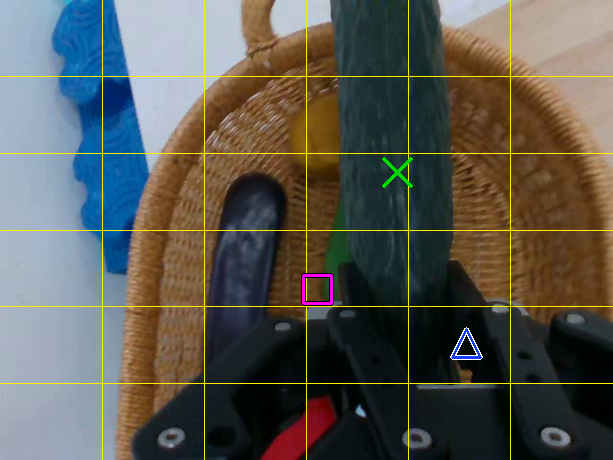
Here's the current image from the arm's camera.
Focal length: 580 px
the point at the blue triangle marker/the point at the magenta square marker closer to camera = The point at the blue triangle marker.
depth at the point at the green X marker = 6.6 inches.
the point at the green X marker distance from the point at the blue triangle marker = 2.0 inches.
